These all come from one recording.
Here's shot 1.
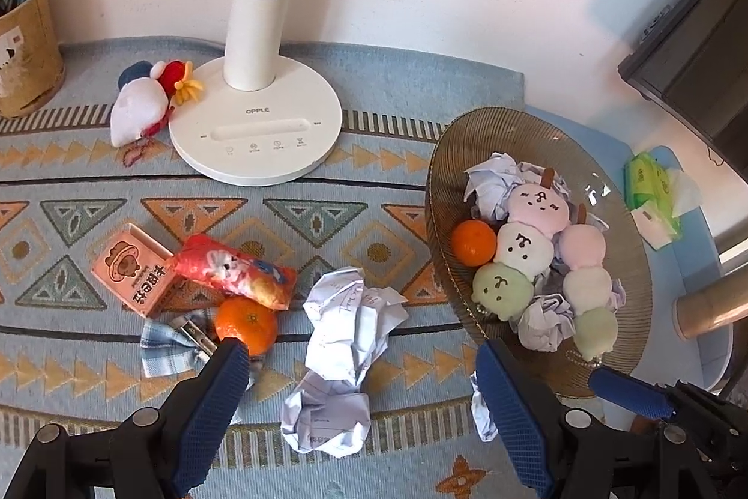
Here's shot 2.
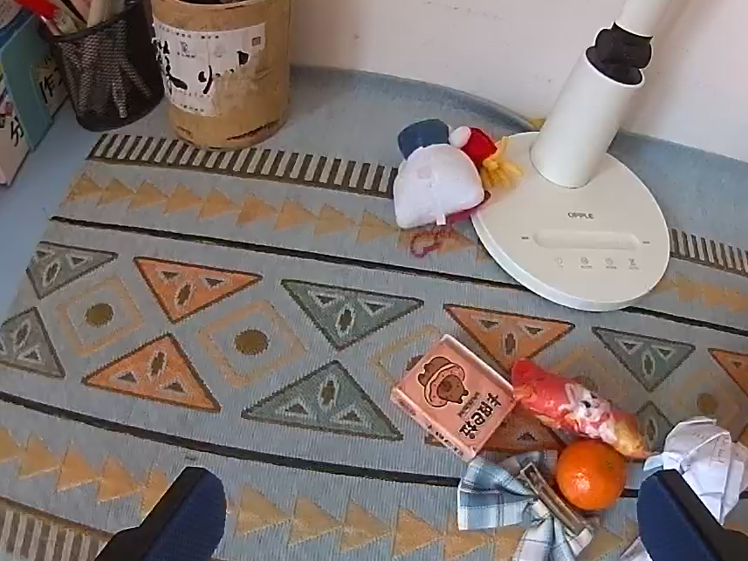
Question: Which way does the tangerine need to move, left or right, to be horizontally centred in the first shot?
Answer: Right

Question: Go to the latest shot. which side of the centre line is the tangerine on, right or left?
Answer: Right

